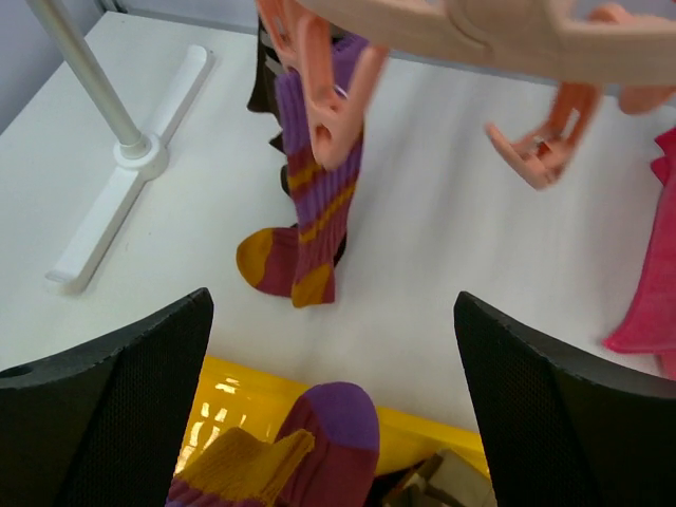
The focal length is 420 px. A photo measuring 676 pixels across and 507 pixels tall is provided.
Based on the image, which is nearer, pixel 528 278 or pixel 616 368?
pixel 616 368

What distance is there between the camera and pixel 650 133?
1.564 feet

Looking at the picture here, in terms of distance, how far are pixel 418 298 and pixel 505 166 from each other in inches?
7.52

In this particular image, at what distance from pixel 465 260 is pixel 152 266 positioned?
0.331 meters

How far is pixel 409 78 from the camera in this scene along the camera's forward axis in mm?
538

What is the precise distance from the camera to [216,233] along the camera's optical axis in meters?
0.455

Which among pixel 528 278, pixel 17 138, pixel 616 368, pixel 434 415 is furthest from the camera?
pixel 17 138

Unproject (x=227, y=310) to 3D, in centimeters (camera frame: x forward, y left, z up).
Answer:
(41.7, 11.3, -5.7)

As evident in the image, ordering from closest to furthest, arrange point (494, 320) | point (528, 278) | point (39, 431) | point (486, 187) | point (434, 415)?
point (39, 431)
point (494, 320)
point (434, 415)
point (528, 278)
point (486, 187)

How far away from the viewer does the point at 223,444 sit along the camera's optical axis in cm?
21.5

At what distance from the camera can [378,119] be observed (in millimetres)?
510

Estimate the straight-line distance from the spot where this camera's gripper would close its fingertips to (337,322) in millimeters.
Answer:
260

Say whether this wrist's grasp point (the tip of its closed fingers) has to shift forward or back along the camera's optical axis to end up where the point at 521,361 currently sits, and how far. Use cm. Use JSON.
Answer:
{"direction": "back", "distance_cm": 5.4}

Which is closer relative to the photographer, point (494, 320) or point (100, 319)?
point (494, 320)

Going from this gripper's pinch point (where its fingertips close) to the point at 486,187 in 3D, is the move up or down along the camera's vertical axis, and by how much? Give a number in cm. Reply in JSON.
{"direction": "up", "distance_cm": 9.1}

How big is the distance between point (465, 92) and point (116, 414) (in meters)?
0.537

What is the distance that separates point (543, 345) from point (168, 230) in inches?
17.30

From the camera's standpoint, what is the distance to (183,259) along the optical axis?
444 mm

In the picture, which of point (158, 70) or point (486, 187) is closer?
point (486, 187)

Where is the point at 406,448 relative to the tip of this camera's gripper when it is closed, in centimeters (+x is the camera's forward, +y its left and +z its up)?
(19.9, -5.9, -14.7)

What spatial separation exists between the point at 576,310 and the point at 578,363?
0.359 m

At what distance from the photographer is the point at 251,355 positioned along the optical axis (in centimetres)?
39.6

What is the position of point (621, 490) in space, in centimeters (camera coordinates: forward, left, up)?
(6.6, -4.5, -3.8)

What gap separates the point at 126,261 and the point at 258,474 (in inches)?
13.36

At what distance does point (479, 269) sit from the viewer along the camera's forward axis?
1.372 ft

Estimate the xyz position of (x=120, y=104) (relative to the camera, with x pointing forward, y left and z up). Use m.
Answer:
(0.423, 0.226, 0.154)

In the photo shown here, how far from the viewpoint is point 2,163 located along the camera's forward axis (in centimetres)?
52.1
